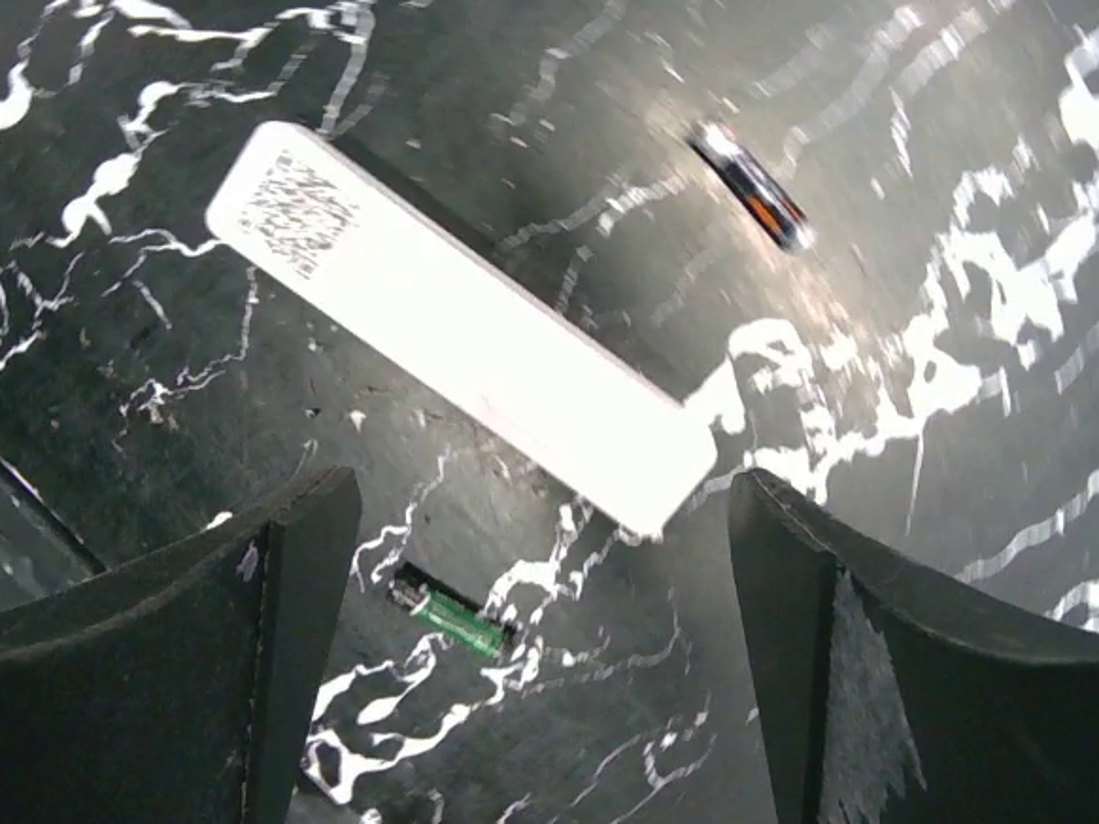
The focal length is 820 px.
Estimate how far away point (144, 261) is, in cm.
23.8
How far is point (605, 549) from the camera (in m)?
0.256
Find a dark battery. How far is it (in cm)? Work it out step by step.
Location: (748, 180)
Endpoints: (700, 124), (807, 249)
Size in the image = √((807 - 700)² + (249 - 124)²) = 165 px
Actual size ≈ 4.5 cm
Depth = focal length · actual size / size in the image = 820 · 4.5 / 165 = 22.4 cm
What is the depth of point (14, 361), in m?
0.246
